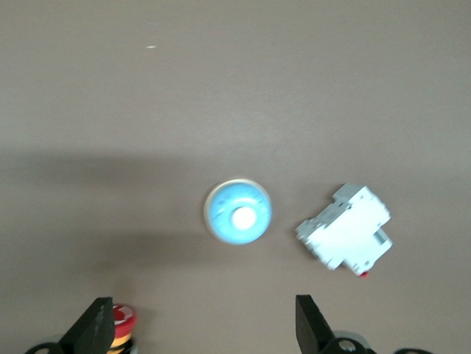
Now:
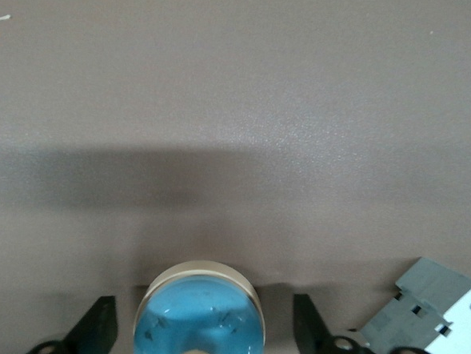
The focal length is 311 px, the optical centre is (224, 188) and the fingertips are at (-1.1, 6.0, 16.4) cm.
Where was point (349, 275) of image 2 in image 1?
[310, 190]
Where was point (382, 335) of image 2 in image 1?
[325, 216]
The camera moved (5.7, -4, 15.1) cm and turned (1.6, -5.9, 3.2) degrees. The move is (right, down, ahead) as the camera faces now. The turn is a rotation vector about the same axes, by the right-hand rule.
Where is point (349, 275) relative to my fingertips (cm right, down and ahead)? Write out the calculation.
Match in image 1: (310, 190)
Lens distortion: small
Corrected for the turn = (310, 190) rotated by (-1.6, 5.9, -3.2) degrees = (346, 193)
Disparity in y = 193 - 275 = -82 px
Pixels from centre = 193 - 188 = 5 px
Depth = (focal length * move down - pixels from centre * move ahead) / disparity = (311 * (-4) - 5 * 15.1) / (-82) = (-1244 - 75.5) / (-82) = -1319.5 / (-82) = 16.1 cm
Right of the camera = (x - centre x) * depth / focal length = (349 - 224) * 16.1 / 311 = 6.5 cm
Down from the camera = (y - centre y) * depth / focal length = (275 - 188) * 16.1 / 311 = 4.5 cm
Offset = (right, down, depth) - fingertips = (6.5, 4.5, 16.1) - (-1.1, 6.0, 16.4) = (7.6, -1.5, -0.3) cm
Between the fingers? no
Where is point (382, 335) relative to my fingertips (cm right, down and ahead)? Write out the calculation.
Match in image 1: (325, 216)
Lens distortion: small
Corrected for the turn = (325, 216) rotated by (-1.6, 5.9, -3.2) degrees = (364, 219)
Disparity in y = 219 - 335 = -116 px
Pixels from centre = 219 - 188 = 31 px
Depth = (focal length * move down - pixels from centre * move ahead) / disparity = (311 * (-4) - 31 * 15.1) / (-116) = (-1244 - 468.1) / (-116) = -1712.1 / (-116) = 14.8 cm
Right of the camera = (x - centre x) * depth / focal length = (382 - 224) * 14.8 / 311 = 7.5 cm
Down from the camera = (y - centre y) * depth / focal length = (335 - 188) * 14.8 / 311 = 7.0 cm
Offset = (right, down, depth) - fingertips = (7.5, 7.0, 14.8) - (-1.1, 6.0, 16.4) = (8.6, 1.0, -1.6) cm
Between the fingers? no
